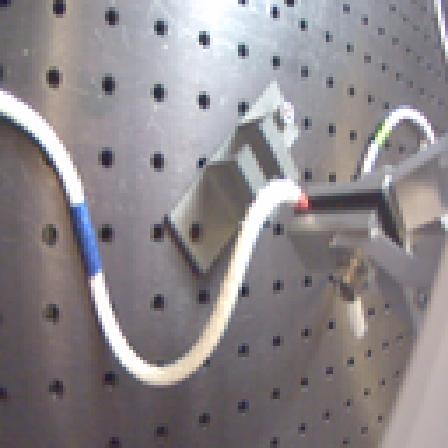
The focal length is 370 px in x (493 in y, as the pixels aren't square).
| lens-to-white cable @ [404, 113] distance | 0.277m |
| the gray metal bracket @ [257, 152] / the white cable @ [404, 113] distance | 0.174m |
